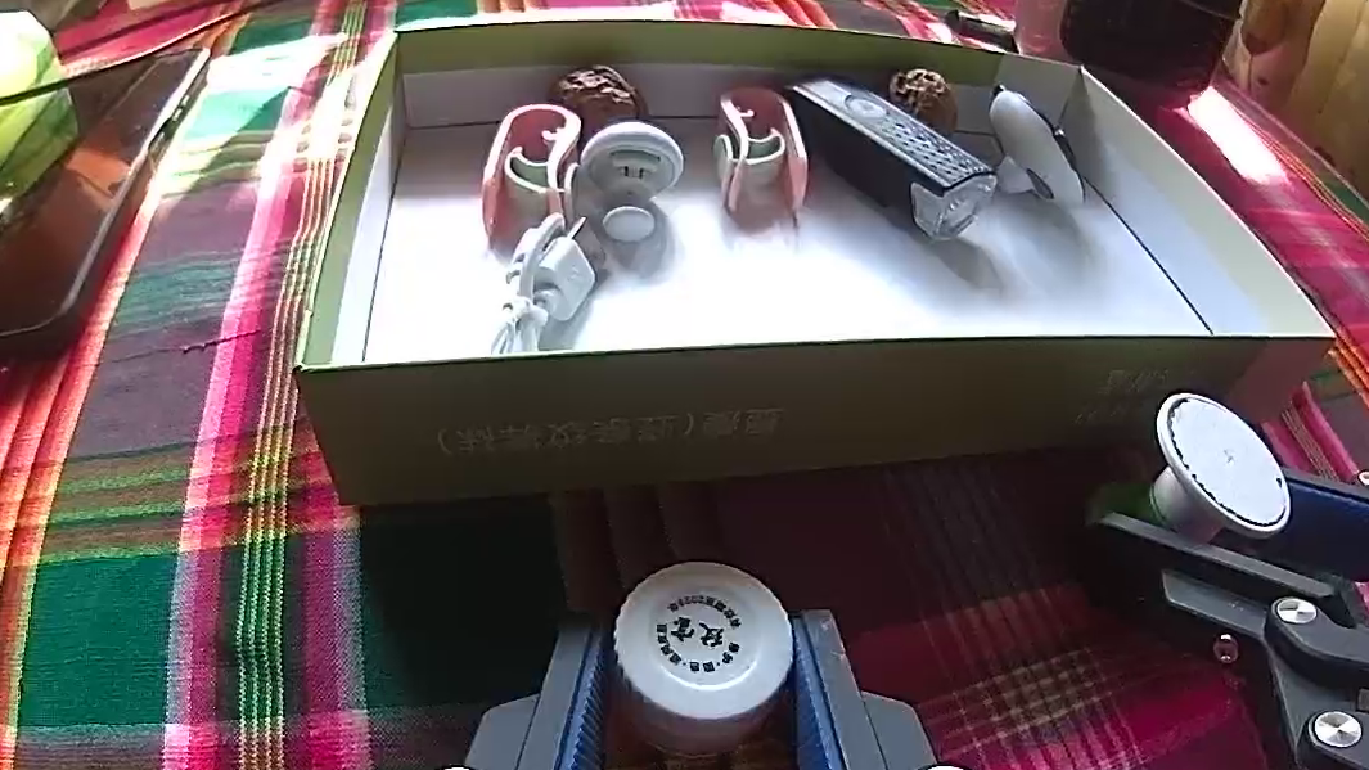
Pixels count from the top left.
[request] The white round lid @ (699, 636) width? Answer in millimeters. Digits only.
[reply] 26
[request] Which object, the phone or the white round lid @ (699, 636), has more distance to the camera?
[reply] phone
